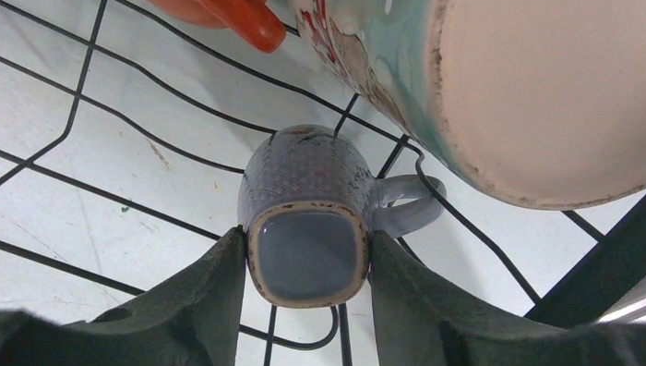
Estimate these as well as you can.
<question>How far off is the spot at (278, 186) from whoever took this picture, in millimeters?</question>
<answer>The spot at (278, 186) sits about 140 millimeters away.</answer>
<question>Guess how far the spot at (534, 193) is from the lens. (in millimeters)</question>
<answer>79 millimeters from the camera.</answer>
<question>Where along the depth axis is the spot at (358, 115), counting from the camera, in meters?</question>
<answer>Approximately 0.240 meters.</answer>
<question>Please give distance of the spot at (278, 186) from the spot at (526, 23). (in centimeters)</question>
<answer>Close to 9.4 centimeters.</answer>
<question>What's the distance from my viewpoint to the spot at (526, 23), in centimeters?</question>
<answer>I'd estimate 6.4 centimeters.</answer>
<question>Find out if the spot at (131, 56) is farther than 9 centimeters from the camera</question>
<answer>yep</answer>
